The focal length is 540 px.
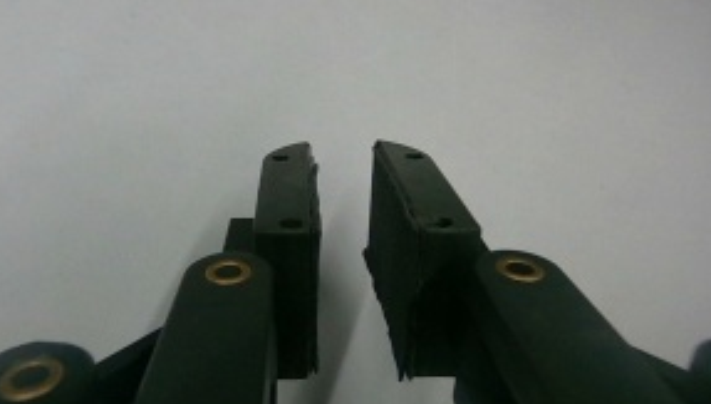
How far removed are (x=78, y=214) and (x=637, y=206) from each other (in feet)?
0.458

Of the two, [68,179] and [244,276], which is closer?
[244,276]

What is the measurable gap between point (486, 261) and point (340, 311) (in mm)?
47

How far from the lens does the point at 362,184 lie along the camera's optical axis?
13.4cm

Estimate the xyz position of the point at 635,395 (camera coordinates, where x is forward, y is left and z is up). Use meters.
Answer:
(0.055, -0.028, -0.019)

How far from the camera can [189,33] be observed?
0.147 m

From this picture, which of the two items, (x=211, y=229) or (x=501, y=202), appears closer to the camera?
(x=211, y=229)

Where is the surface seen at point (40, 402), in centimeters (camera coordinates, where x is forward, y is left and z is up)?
(5.2, 3.2, -2.1)

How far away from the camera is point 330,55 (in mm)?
153

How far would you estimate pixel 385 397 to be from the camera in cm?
10.8

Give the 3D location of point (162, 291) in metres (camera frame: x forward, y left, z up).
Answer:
(0.109, 0.041, -0.019)

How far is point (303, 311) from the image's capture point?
3.11 inches

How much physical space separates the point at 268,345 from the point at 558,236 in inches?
3.82

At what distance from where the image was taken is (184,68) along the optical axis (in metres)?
0.141

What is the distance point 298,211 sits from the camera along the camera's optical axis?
81mm

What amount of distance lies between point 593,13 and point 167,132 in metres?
0.146

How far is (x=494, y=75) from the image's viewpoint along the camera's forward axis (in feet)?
0.534

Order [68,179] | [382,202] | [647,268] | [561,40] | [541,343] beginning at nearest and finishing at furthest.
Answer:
1. [541,343]
2. [382,202]
3. [68,179]
4. [647,268]
5. [561,40]

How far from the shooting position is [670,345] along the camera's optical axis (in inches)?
4.99

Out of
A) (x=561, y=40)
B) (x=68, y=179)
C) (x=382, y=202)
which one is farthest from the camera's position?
(x=561, y=40)

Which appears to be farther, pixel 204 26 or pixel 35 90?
pixel 204 26

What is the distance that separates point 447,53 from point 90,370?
0.447 ft

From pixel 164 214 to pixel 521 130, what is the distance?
0.322 feet
